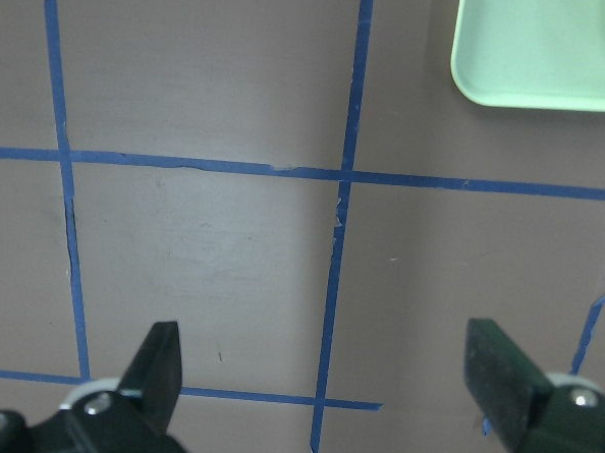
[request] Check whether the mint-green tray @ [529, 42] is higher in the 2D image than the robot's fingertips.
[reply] Yes.
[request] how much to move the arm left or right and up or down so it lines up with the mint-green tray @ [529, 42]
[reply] Needs 16.7 cm right and 12.6 cm up to point at the mint-green tray.
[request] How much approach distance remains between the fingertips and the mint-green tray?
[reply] The mint-green tray: 23.7 cm.
